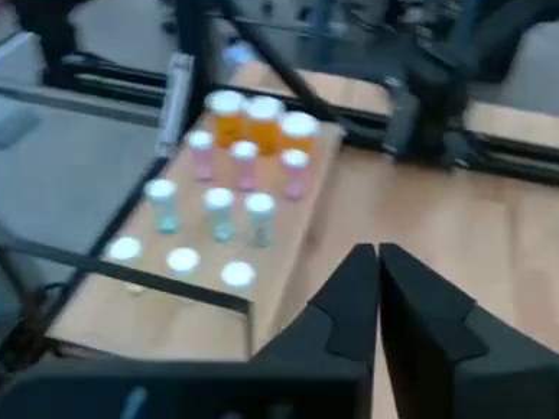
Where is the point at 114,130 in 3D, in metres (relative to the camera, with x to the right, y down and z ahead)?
(-0.698, -0.340, 2.073)

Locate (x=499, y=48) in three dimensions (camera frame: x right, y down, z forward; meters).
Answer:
(0.295, -0.217, 0.594)

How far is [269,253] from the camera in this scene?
1.721 feet

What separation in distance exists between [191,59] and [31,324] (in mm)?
414

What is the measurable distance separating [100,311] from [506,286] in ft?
1.49

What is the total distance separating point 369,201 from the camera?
0.65 m

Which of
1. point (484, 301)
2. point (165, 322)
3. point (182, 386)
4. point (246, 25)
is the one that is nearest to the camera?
point (182, 386)

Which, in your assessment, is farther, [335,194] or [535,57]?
[535,57]

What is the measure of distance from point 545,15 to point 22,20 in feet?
2.48

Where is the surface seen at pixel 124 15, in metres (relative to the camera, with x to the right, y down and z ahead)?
(-0.888, -1.128, 2.764)

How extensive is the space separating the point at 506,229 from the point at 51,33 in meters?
0.74

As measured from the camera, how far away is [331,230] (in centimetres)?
60.9

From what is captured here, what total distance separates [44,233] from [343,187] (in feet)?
4.44

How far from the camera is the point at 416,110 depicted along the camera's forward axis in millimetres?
680

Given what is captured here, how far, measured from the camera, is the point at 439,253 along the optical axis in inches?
22.93

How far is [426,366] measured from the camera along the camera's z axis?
0.07 metres

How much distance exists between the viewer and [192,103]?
2.367 ft

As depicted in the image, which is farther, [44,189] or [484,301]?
[44,189]

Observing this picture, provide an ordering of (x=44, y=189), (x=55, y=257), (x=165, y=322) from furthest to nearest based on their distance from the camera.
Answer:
(x=44, y=189) > (x=165, y=322) > (x=55, y=257)

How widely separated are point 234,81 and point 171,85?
0.412 feet

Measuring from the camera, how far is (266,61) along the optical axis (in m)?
0.66

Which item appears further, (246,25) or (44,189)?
(44,189)

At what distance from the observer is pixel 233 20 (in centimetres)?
63.4
